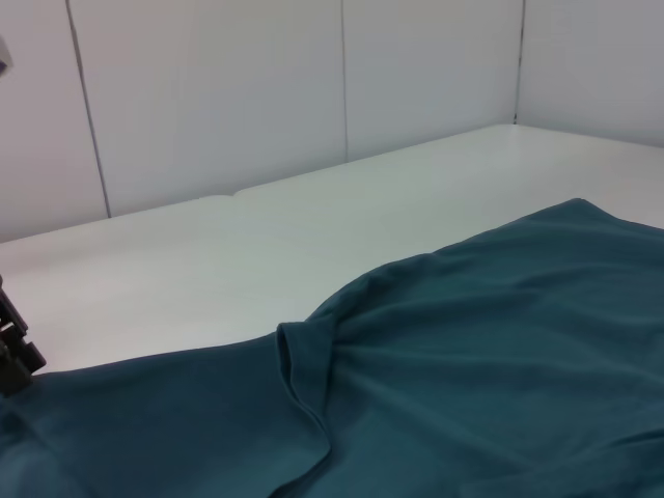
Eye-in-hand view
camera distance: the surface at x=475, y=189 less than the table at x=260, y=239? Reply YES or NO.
NO.

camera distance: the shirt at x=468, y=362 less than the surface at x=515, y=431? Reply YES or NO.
NO.

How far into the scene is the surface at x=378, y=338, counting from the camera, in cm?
47.6 cm.

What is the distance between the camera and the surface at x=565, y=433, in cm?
36.9 cm.

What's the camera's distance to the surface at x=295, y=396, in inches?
15.6 in.

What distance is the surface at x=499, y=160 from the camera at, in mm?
969 mm.

